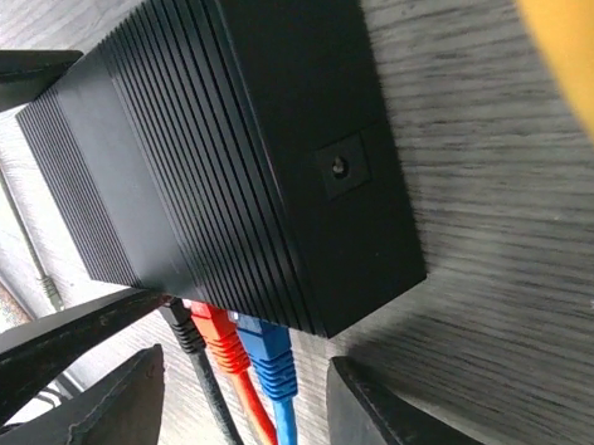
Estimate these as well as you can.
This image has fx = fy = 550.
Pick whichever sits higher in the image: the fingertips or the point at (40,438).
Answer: the fingertips
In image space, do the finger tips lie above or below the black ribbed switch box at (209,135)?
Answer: below
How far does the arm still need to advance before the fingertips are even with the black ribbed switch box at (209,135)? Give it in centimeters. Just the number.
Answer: 0.6
